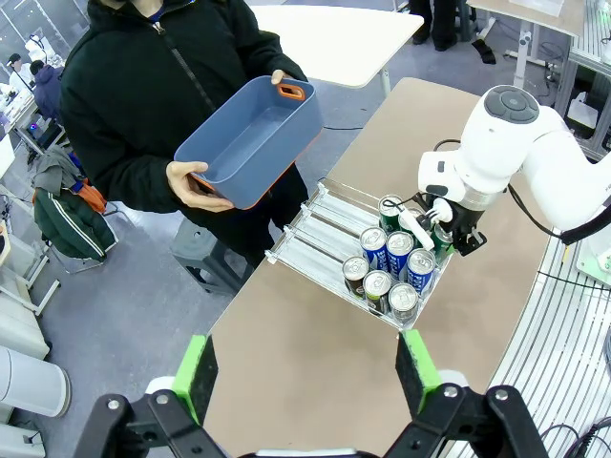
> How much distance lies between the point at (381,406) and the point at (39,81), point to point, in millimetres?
3743 mm
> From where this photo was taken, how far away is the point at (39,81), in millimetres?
2378 mm
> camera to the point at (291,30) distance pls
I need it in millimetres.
1443 mm
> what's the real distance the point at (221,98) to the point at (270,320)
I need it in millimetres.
519 mm
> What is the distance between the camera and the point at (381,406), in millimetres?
609 mm
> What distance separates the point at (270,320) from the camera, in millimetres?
766 mm
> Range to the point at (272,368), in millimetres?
708 mm
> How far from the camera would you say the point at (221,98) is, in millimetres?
728 mm
